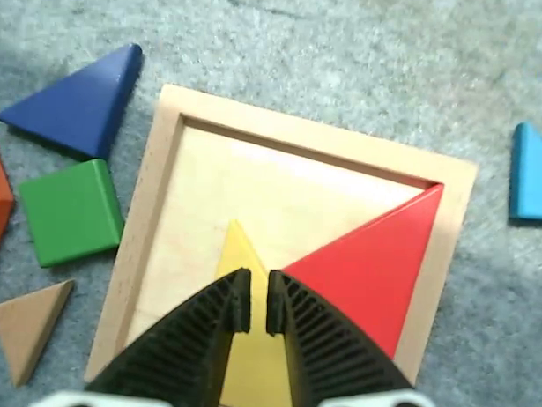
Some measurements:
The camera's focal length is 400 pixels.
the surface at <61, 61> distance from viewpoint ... 0.169 meters
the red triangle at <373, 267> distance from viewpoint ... 0.146 meters
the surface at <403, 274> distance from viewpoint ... 0.145 meters
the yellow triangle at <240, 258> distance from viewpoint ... 0.155 meters
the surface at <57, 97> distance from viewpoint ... 0.159 meters
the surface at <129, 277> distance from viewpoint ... 0.155 meters
